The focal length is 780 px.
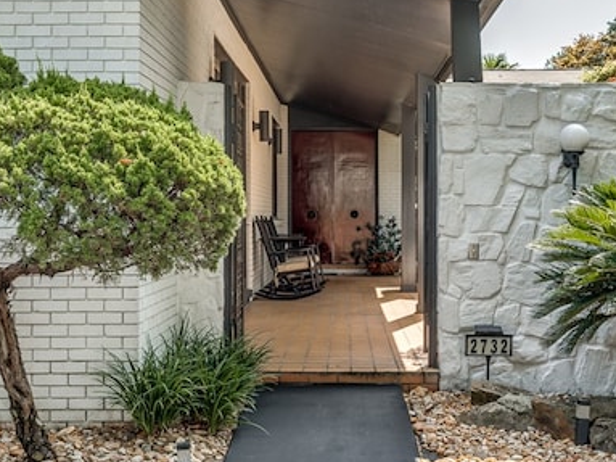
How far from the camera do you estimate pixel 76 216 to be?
301 cm

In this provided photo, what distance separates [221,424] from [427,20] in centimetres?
324

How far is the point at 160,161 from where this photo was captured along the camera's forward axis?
10.2ft

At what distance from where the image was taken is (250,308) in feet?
27.7

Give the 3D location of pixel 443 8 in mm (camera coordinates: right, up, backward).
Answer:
(937, 1540, -5306)

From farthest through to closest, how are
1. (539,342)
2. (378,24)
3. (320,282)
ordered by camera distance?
(320,282) > (378,24) > (539,342)

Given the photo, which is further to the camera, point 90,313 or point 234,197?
point 90,313

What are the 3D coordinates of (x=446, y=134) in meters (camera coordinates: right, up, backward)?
(0.90, 0.63, -5.02)

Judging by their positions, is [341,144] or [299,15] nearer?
[299,15]

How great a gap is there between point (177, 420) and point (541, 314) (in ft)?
6.88

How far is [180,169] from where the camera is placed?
3097 mm

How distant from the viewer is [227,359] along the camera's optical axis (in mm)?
4601

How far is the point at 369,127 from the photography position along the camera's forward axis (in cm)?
1280

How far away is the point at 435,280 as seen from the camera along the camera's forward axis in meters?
5.18

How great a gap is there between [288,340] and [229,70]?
2213mm

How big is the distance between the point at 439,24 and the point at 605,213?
2.32 meters

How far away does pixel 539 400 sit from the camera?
447 centimetres

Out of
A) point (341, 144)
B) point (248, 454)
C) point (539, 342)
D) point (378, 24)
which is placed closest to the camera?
point (248, 454)

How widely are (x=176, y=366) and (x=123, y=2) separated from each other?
2026 mm

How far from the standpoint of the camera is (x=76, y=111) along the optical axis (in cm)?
317

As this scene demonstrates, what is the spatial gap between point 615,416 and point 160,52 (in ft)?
11.2

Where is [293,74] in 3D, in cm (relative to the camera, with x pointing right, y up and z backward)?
(-18, 201, -996)

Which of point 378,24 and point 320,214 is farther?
point 320,214
